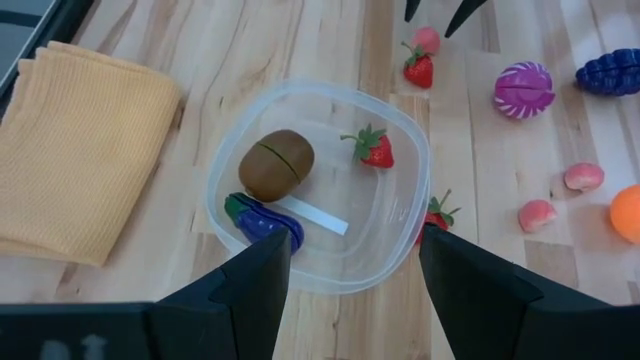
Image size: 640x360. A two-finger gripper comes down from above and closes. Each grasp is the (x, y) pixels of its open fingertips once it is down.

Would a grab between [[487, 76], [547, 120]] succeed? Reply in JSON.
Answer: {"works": true}

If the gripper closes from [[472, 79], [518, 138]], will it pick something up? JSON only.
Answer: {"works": false, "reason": "slips"}

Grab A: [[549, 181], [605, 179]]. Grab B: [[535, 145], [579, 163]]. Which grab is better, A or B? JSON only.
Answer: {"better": "A", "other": "slips"}

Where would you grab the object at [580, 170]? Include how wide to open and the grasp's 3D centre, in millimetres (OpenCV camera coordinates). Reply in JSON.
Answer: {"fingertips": [[554, 171], [601, 189]], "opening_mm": 46, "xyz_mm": [251, -3, 317]}

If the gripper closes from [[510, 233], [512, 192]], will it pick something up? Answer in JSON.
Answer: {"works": false, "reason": "slips"}

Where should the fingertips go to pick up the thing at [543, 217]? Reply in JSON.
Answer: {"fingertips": [[497, 219], [565, 219]]}

